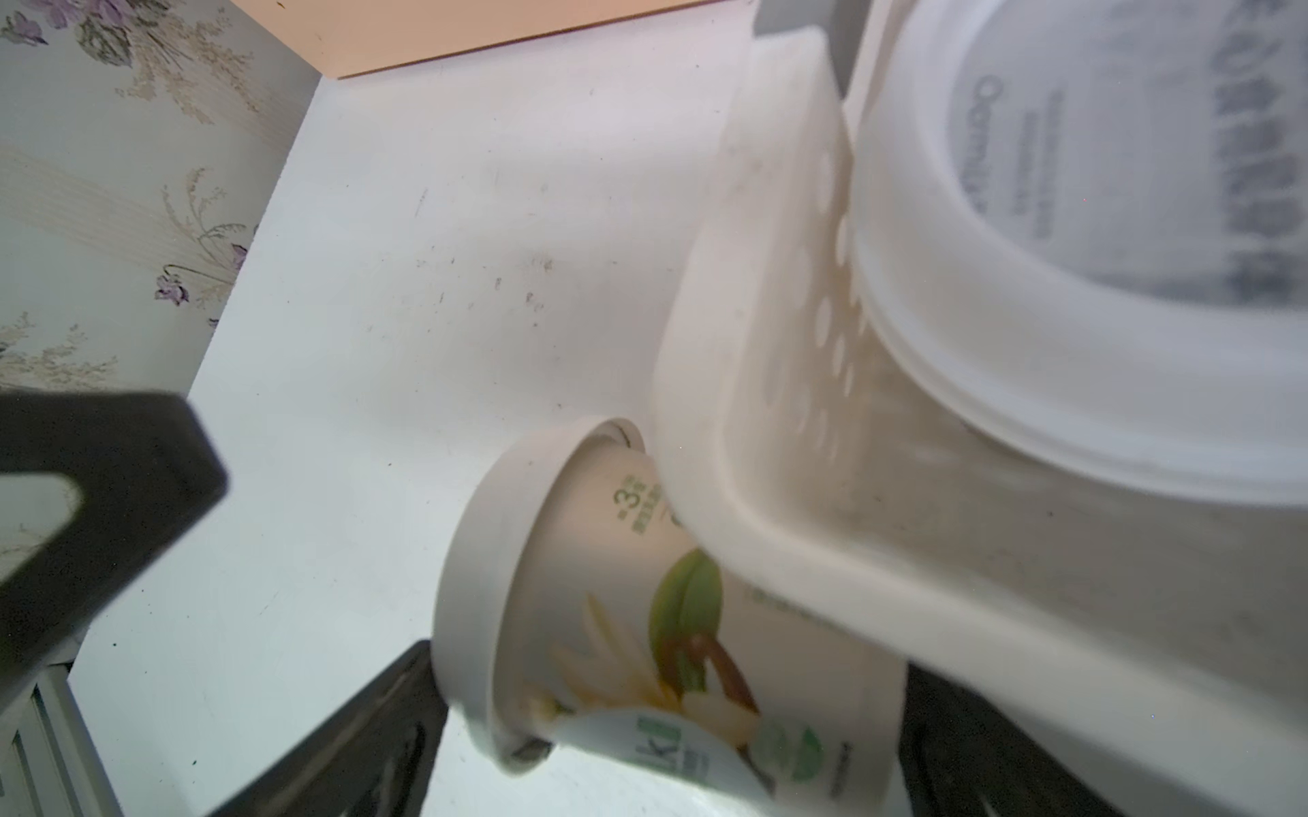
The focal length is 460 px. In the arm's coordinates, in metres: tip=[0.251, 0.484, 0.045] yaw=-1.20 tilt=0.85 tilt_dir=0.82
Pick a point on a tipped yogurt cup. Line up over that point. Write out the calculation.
Tipped yogurt cup: pixel (637, 636)
Spot straight below the gripper: (661, 666)
Error right in the picture ≈ 0.008 m, ignoring height (the point only appears left of the landing spot because of the viewpoint)
Error up in the picture ≈ 0.009 m
Picture right, in the arm's axes = (cos(yaw), sin(yaw)) = (cos(-1.20), sin(-1.20)) = (0.362, -0.932)
Picture up, in the arm's axes = (-sin(yaw), cos(yaw)) = (0.932, 0.362)
Move = error right * picture right + error up * picture up = 0.008 * (0.362, -0.932) + 0.009 * (0.932, 0.362) = (0.011, -0.004) m
New position = tip + move = (0.251, 0.484) + (0.011, -0.004) = (0.262, 0.480) m
Distance to move = sqrt(0.011^2 + (-0.004)^2) = 0.012 m
Already lined up (within 0.02 m)? 0.012 < 0.02, so yes
